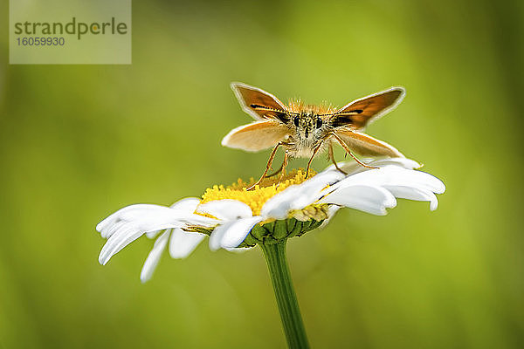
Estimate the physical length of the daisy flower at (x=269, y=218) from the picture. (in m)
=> approximately 0.042m
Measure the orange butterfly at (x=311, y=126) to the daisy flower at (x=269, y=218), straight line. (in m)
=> approximately 0.018m
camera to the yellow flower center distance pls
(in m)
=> approximately 0.096m
